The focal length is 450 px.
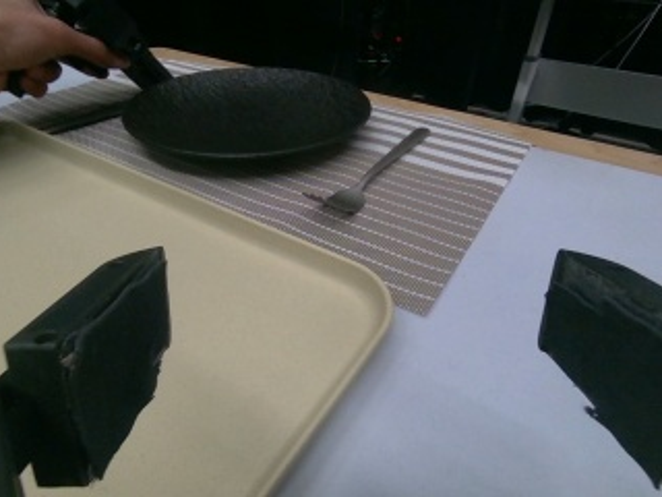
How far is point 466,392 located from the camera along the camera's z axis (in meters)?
0.188

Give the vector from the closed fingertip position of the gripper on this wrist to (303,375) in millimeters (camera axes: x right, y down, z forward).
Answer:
(-15, 47, 75)

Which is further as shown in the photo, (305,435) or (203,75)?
(203,75)

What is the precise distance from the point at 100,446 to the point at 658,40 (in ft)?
6.375

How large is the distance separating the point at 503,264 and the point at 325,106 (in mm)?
226

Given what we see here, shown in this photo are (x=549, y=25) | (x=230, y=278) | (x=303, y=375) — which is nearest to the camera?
(x=303, y=375)

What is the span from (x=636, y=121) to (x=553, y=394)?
1.642 metres

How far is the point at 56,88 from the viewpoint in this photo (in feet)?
1.542

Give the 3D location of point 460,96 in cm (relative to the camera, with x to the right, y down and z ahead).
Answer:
(48.5, -57.4, 171.6)

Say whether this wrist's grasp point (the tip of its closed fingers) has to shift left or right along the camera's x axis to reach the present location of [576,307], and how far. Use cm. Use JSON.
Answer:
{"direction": "right", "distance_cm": 4.1}

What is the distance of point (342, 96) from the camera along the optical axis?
0.414 m

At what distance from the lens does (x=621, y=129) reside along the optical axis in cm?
184.6

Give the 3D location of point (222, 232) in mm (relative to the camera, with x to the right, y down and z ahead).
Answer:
(-65, -9, 264)

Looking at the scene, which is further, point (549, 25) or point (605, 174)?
point (549, 25)

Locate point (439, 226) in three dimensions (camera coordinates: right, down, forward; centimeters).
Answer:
(6.7, -1.4, 28.4)

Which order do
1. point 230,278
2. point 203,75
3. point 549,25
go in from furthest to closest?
point 549,25, point 203,75, point 230,278

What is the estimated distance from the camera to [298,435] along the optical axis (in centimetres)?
16.6

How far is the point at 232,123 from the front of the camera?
1.263ft

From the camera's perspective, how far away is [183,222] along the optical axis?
0.271 m

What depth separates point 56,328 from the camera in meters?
0.062

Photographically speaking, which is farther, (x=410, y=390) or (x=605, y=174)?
(x=605, y=174)

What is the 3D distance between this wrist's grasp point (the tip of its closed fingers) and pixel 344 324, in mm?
104

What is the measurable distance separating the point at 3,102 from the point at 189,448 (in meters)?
0.441

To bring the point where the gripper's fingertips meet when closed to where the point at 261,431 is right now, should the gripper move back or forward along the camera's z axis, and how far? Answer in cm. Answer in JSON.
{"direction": "forward", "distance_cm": 5.5}

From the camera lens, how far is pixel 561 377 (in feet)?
0.644

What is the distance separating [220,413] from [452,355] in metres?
0.103

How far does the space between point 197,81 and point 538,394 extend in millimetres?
398
